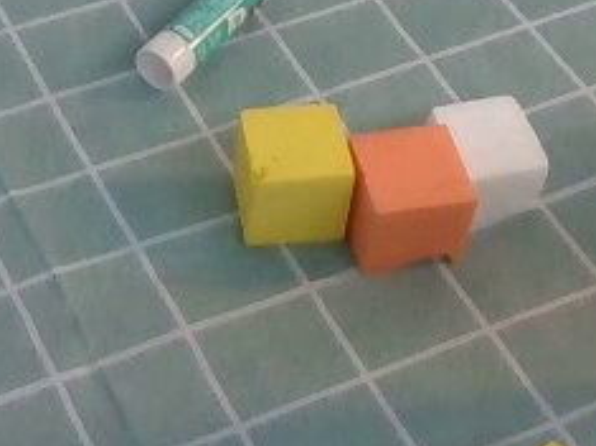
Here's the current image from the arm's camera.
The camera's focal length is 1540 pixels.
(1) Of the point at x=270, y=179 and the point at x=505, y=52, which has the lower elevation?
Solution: the point at x=505, y=52
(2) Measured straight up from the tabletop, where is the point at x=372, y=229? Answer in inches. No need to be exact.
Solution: 1 in
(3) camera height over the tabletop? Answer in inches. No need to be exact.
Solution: 17 in
